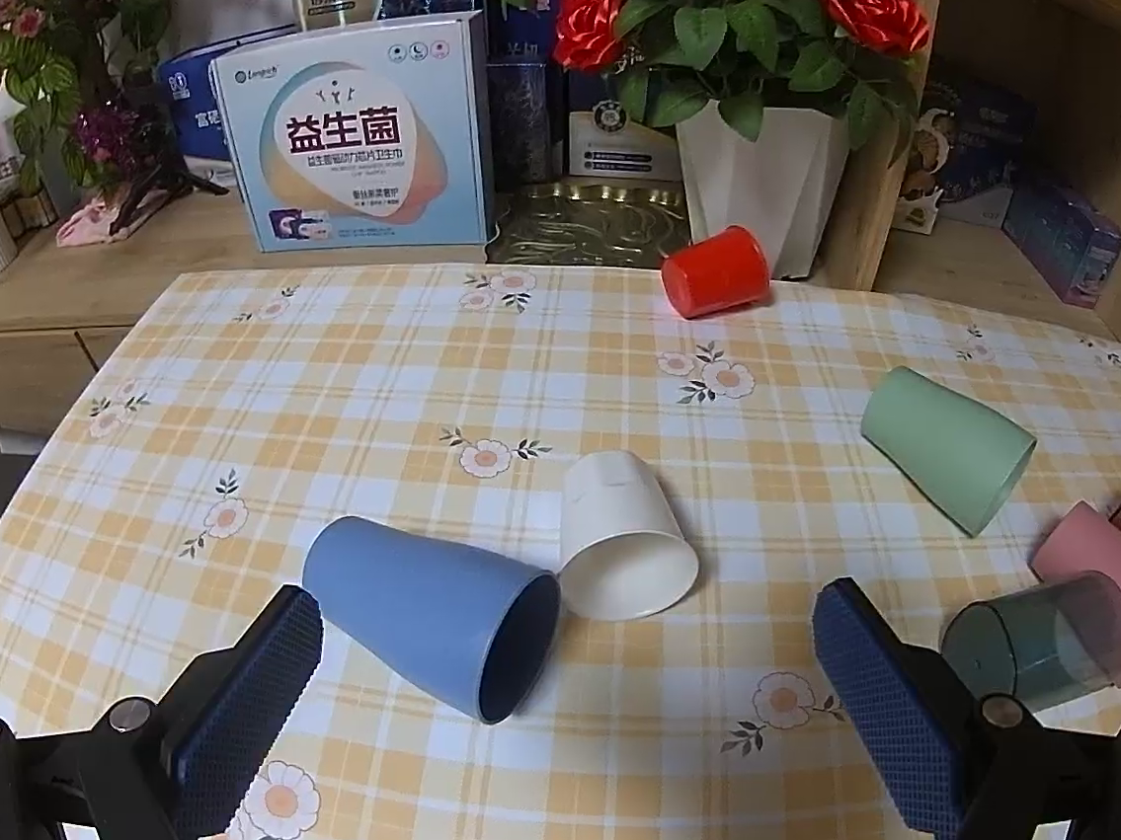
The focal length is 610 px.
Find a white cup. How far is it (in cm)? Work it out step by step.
Position in the image: (626, 559)
Edge pixels: (629, 452), (629, 619)
Apparent size = 619 − 452 = 167 px
True size ≈ 8.1 cm
Depth = focal length × true size / apparent size = 610 × 8.1 / 167 = 29.6 cm
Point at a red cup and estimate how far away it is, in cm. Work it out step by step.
Position in the image: (719, 273)
Edge pixels: (699, 242), (731, 308)
Apparent size = √((731 − 699)² + (308 − 242)²) = 73 px
True size ≈ 5.5 cm
Depth = focal length × true size / apparent size = 610 × 5.5 / 73 = 46.0 cm
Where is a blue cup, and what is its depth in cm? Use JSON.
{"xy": [461, 621], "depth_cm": 21.1}
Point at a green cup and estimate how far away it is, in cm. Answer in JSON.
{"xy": [966, 456], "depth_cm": 28.5}
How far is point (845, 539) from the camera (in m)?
0.31
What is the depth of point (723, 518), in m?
0.33
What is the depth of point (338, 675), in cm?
25.7
